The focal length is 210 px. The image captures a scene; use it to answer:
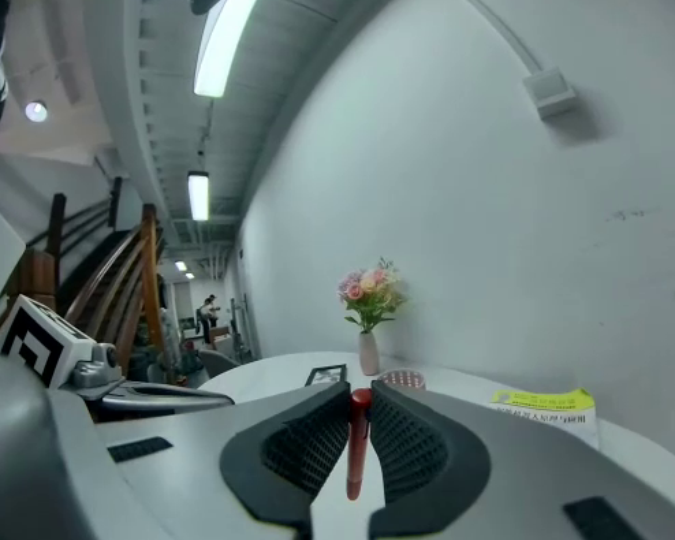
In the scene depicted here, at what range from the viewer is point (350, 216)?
822 millimetres

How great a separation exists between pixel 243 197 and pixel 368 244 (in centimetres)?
304.7

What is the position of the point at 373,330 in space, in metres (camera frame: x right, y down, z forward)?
(0.134, 0.227, 0.746)

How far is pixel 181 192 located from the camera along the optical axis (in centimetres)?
260.7

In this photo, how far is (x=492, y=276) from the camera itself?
38.9 cm

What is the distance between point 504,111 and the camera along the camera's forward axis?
31.1 cm

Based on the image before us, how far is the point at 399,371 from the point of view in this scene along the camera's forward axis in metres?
0.359

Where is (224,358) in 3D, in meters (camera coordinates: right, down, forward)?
(-0.658, 0.504, 1.068)

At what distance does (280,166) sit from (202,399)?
171.3 cm

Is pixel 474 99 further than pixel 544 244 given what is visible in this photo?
Yes

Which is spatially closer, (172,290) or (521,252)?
(521,252)

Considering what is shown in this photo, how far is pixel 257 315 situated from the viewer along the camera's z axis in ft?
8.897

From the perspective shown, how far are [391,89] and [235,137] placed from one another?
76.63 inches

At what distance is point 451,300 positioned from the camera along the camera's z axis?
48.0cm

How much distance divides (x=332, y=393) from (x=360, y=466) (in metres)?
0.067

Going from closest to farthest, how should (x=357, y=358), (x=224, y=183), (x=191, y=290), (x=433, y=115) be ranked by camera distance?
(x=433, y=115) → (x=357, y=358) → (x=224, y=183) → (x=191, y=290)

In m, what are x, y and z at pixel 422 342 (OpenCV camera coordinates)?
(0.253, 0.217, 0.563)

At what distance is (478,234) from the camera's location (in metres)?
0.410

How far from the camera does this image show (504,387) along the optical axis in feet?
1.082

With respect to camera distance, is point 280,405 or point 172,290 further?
point 172,290

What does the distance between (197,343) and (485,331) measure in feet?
18.517

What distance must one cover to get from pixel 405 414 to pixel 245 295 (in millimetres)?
3848

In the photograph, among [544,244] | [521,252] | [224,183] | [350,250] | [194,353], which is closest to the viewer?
[544,244]
